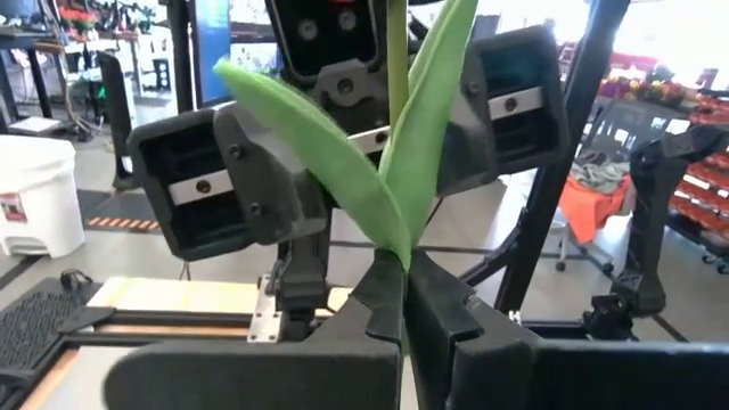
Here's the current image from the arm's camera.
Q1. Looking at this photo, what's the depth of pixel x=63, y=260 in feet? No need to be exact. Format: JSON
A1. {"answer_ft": 7}

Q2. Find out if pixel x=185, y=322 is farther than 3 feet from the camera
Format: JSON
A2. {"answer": false}

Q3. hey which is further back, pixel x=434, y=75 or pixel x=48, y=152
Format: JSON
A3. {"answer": "pixel x=48, y=152"}

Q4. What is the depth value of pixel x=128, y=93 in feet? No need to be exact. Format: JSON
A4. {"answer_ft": 9}

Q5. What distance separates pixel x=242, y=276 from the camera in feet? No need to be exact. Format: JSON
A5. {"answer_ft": 7}

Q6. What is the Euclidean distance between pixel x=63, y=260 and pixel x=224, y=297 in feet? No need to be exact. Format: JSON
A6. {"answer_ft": 7}

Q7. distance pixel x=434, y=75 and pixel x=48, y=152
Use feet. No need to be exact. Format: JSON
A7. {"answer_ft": 8}

